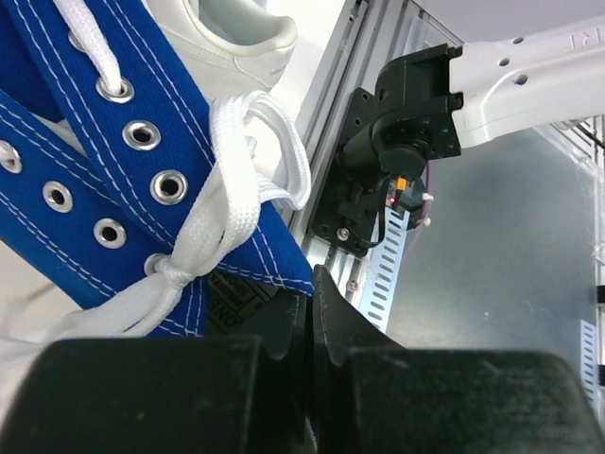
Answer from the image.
3D dist the spot at pixel (456,327) to the spot at pixel (57,140): 426 millimeters
the spot at pixel (456,327) distance from lens: 428 millimeters
the spot at pixel (172,76)–the spot at pixel (133,55) distance: 13 millimeters
estimated 3D distance, the spot at pixel (314,291) to the spot at pixel (430,25): 576 millimeters
the spot at pixel (430,25) z distance from camera: 550 millimeters
